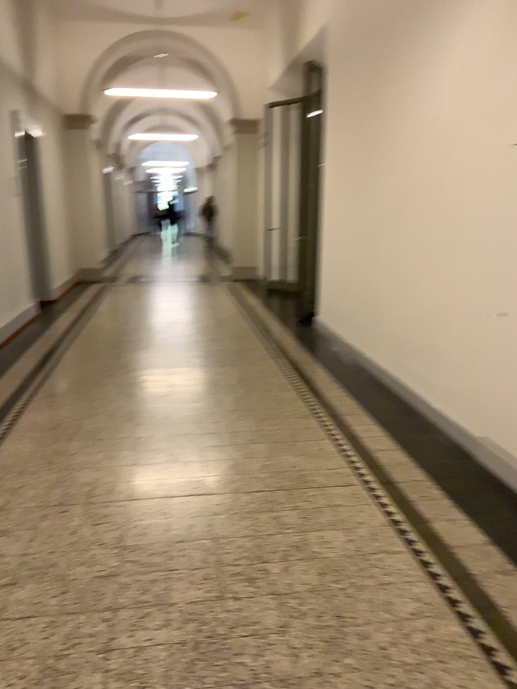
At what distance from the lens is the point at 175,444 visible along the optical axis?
3.52 meters

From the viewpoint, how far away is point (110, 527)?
2598 millimetres

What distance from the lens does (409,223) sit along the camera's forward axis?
14.0 ft

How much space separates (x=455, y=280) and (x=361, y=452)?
124 cm

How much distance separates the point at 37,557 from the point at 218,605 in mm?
826

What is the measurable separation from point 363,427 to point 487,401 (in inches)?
32.9

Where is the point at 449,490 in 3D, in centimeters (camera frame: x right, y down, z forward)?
(98, 76, 296)

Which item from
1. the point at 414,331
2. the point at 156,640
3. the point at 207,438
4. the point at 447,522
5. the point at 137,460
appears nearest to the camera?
the point at 156,640

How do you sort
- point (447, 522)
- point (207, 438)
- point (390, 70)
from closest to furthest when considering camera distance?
point (447, 522) < point (207, 438) < point (390, 70)

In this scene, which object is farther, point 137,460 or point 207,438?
point 207,438

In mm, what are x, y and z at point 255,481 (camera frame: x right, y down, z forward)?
(-20, 740, 3051)

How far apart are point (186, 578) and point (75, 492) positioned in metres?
0.94

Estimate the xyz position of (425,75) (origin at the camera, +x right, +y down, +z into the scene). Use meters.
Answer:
(1.13, -1.83, 3.93)

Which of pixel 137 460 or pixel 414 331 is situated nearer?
pixel 137 460

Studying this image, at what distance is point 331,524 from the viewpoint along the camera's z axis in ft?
8.65

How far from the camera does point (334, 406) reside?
4.18m

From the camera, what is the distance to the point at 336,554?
7.91 ft

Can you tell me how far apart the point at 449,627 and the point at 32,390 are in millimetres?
3563

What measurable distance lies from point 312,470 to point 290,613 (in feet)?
3.81

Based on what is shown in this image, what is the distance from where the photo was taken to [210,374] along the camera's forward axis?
4914 mm

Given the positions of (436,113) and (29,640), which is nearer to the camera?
(29,640)

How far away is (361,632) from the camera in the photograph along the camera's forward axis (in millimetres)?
1977

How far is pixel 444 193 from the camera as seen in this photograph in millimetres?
3715
